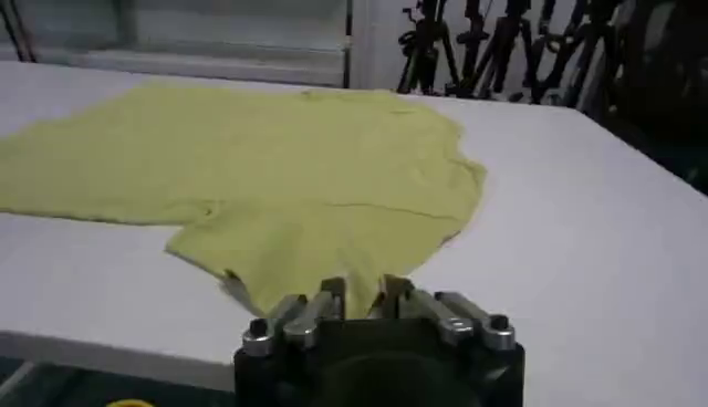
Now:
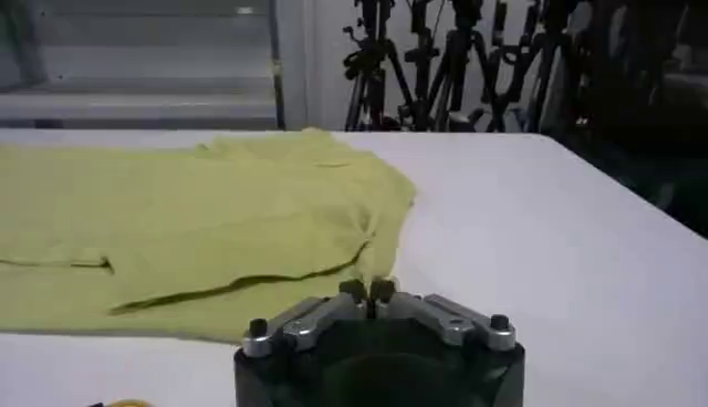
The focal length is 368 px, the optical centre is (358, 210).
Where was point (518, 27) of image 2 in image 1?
[565, 16]
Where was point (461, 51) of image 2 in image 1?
[509, 37]
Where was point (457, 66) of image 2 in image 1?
[503, 51]
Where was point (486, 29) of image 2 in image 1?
[534, 17]
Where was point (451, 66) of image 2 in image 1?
[498, 51]
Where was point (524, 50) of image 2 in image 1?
[569, 39]
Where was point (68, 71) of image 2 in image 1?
[154, 33]
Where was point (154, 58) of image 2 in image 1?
[229, 25]
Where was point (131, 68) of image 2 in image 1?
[208, 33]
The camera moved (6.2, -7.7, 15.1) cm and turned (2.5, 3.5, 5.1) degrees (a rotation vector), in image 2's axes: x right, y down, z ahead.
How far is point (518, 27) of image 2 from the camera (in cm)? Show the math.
Match in image 1: (565, 16)
Lens distortion: small
Corrected for the turn = (565, 16) rotated by (-2.5, -3.5, -5.1) degrees = (516, 26)
Disparity in x = 516 - 518 = -2 px, too small to triangulate
Estimated depth ≈ 119.6 cm
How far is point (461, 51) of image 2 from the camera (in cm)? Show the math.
Match in image 1: (509, 37)
Lens distortion: small
Corrected for the turn = (509, 37) rotated by (-2.5, -3.5, -5.1) degrees = (466, 48)
Disparity in x = 466 - 461 = 5 px, too small to triangulate
Estimated depth ≈ 107.6 cm
